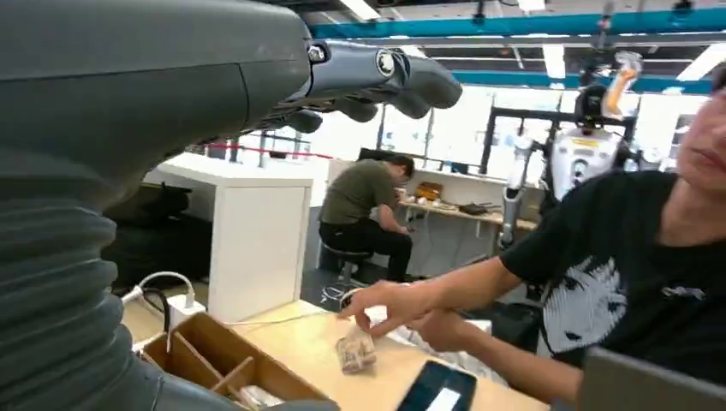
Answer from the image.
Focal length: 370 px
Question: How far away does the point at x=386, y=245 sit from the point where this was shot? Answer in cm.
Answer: 224.8 cm.

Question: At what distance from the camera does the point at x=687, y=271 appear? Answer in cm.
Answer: 50.1 cm.

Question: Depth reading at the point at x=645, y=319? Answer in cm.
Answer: 52.4 cm.

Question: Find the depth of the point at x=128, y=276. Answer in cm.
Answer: 68.0 cm.

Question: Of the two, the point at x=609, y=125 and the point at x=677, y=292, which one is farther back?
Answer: The point at x=609, y=125.

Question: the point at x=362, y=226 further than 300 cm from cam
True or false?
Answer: False.

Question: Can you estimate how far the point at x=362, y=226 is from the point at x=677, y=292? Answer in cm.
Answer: 180.3 cm.

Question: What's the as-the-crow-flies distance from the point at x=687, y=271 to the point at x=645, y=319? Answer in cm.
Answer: 8.7 cm.

